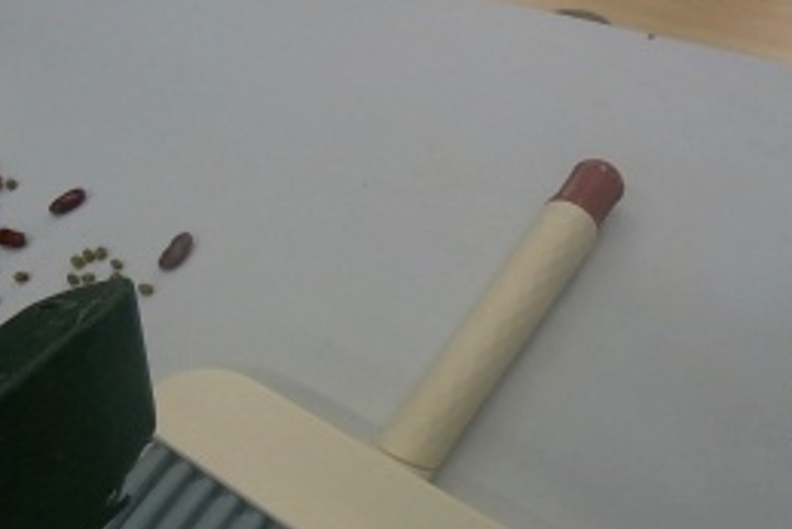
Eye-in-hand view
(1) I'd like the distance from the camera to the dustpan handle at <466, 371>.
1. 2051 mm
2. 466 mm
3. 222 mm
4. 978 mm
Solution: 3
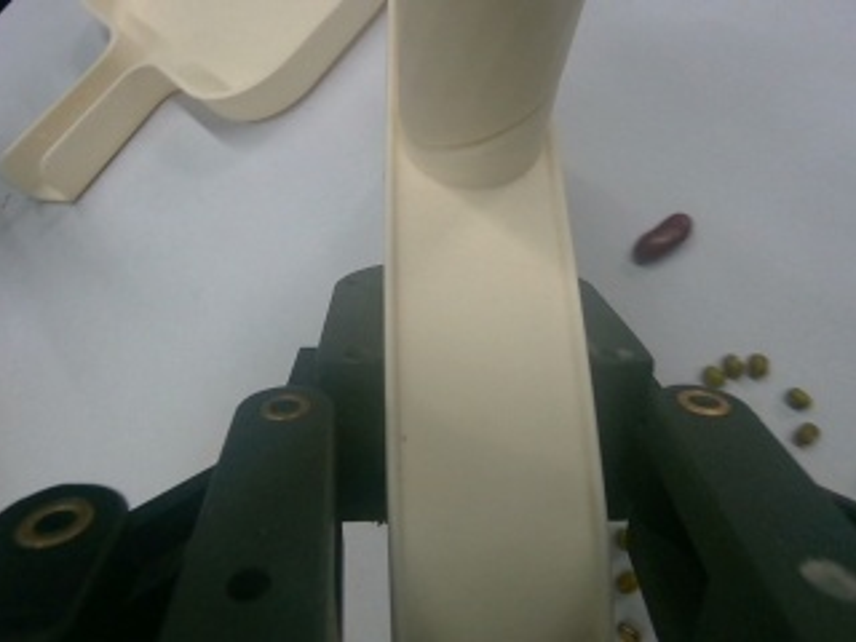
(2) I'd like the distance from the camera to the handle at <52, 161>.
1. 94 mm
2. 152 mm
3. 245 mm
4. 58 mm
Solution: 3
